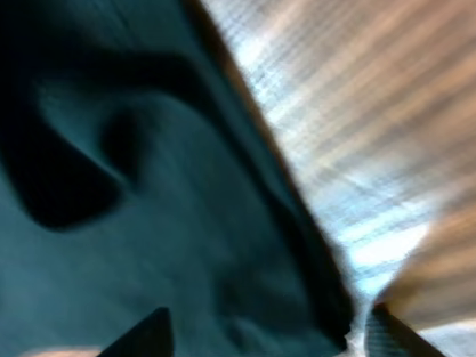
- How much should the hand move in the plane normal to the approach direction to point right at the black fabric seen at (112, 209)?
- The gripper should go 4.6 centimeters left and 2.4 centimeters up.
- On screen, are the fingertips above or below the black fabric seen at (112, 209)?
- In the shot, the fingertips are below the black fabric seen at (112, 209).
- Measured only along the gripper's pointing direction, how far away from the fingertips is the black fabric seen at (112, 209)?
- 1.8 centimeters more.
